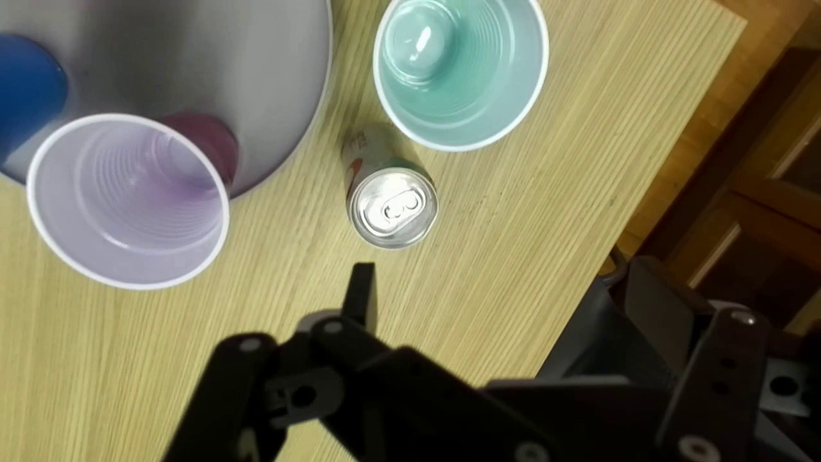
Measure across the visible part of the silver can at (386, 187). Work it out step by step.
Real span ≈ 5.1 cm
Opposite edges: (347, 207), (423, 169)
Span in the image = sqrt((423 - 347)^2 + (207 - 169)^2) = 85 px
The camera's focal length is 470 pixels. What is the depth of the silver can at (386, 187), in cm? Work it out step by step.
Distance from the camera = focal length * real span / span in the image = 470 * 5.1 / 85 = 28.2 cm
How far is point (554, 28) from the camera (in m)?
0.352
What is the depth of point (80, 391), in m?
0.426
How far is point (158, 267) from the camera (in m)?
0.257
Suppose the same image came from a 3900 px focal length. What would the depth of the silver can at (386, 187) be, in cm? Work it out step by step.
Distance from the camera = focal length * real span / span in the image = 3900 * 5.1 / 85 = 234.0 cm
